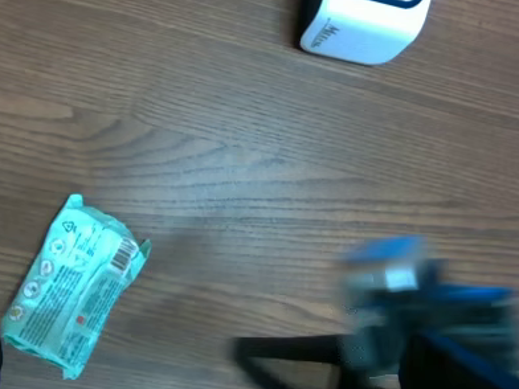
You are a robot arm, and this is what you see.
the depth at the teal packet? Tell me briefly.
That's 33.4 cm.
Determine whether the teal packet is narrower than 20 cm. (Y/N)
Y.
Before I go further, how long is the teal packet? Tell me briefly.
I'd put the teal packet at 11.6 cm.
